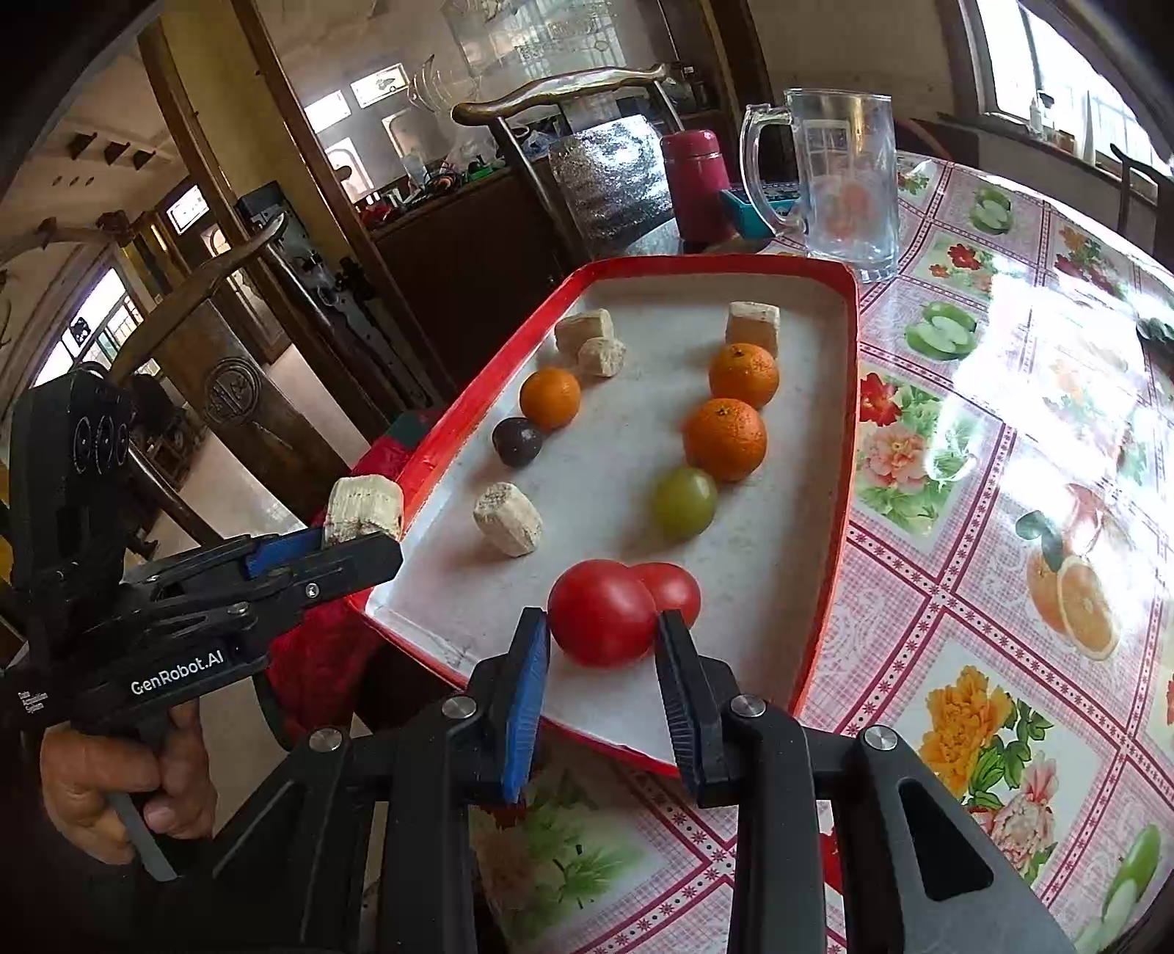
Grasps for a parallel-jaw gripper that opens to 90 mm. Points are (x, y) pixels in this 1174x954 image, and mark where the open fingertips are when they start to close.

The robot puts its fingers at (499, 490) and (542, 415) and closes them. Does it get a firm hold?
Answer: No

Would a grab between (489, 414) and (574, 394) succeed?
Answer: No

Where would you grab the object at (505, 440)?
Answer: [[512, 415], [569, 440]]

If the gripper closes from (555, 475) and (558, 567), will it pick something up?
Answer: No

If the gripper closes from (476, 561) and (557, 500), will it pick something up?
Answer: Yes

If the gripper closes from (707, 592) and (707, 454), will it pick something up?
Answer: Yes

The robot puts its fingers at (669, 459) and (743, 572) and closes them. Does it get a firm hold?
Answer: Yes

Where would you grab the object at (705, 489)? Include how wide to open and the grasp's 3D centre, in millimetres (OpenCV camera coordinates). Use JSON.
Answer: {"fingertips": [[633, 528], [745, 505]], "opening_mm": 47, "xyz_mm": [37, 5, 182]}

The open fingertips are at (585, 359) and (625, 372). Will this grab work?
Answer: Yes

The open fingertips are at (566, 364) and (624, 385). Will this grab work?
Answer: Yes

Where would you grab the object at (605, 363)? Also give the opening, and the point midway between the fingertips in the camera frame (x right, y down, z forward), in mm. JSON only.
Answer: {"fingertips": [[566, 377], [644, 352]], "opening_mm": 50, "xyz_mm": [4, -85, 265]}

